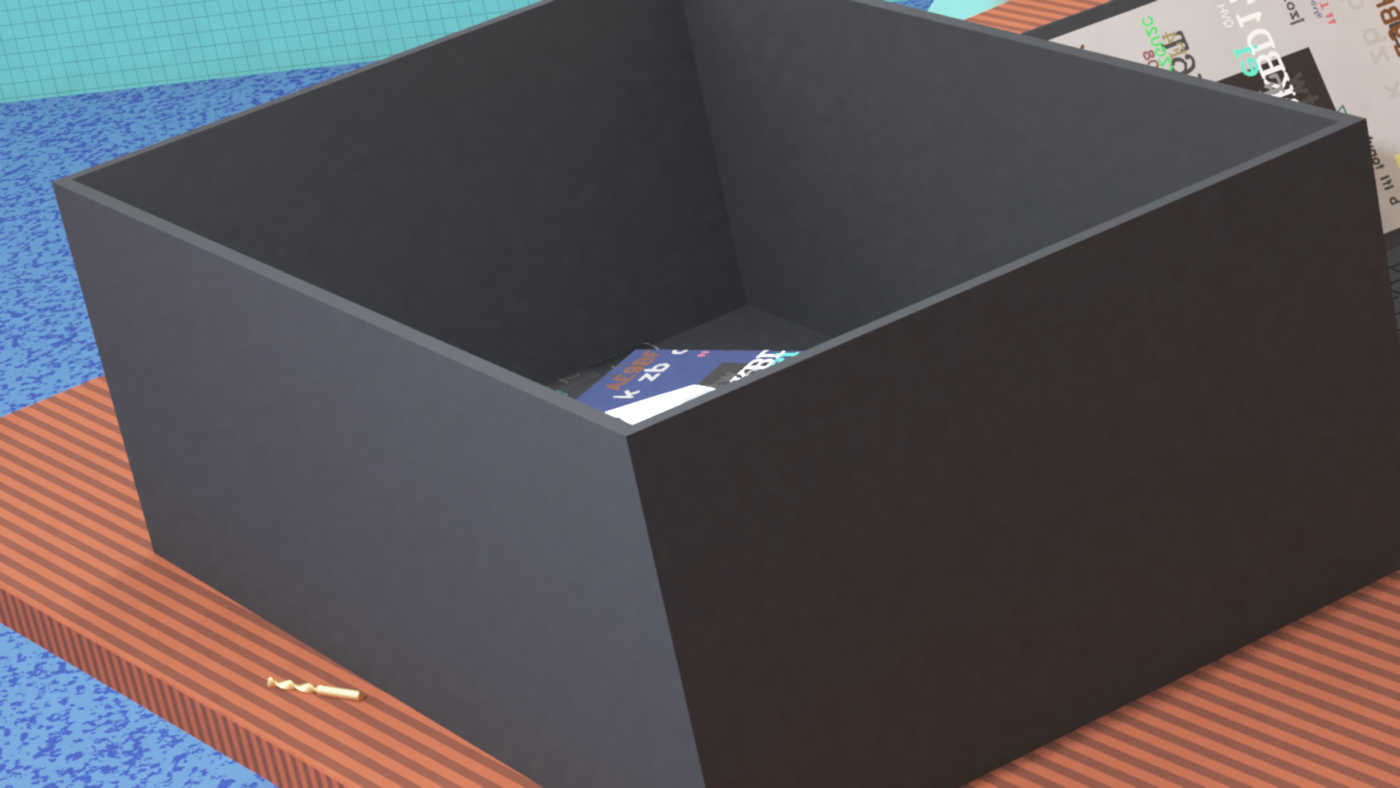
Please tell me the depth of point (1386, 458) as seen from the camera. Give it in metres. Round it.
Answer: 1.9m
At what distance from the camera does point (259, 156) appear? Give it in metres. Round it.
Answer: 2.2m
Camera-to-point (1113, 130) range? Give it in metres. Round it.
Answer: 2.0m
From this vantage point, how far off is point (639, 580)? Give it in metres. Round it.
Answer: 1.7m
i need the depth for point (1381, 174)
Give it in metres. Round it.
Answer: 2.3m
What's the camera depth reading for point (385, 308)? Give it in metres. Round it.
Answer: 2.3m
